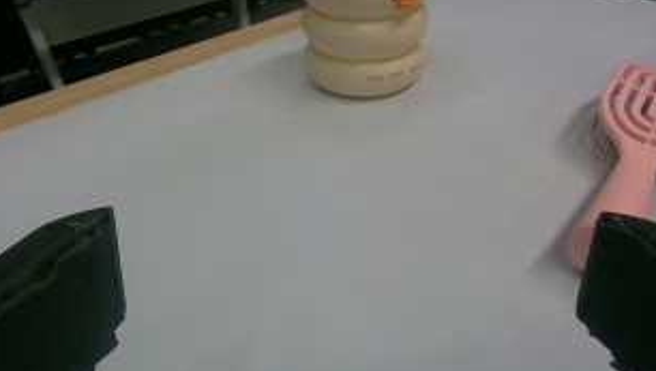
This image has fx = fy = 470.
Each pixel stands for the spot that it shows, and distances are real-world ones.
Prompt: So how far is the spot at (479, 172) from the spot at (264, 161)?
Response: 0.146 m

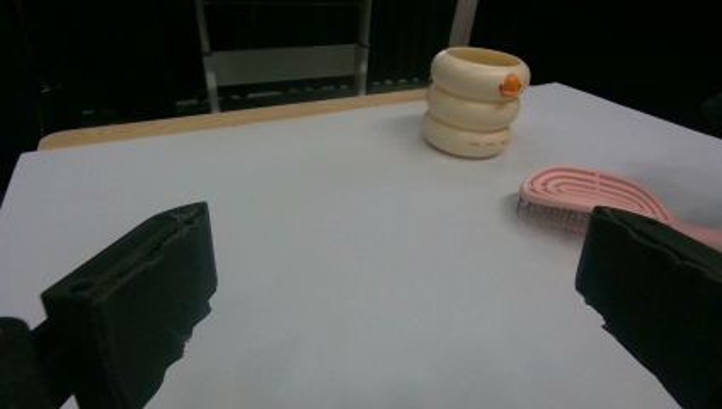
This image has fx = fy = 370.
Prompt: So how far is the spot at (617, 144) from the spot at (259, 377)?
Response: 0.509 m

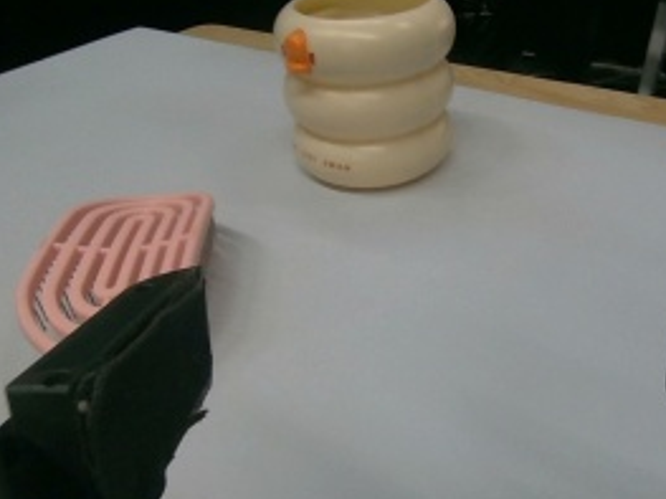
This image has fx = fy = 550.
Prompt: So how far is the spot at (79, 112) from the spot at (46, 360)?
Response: 0.473 m

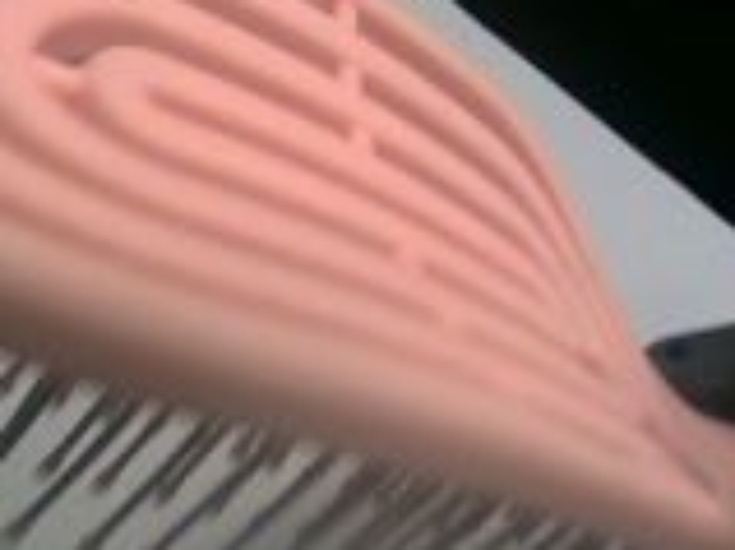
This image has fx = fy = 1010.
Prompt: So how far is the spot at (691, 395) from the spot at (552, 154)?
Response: 0.353 m

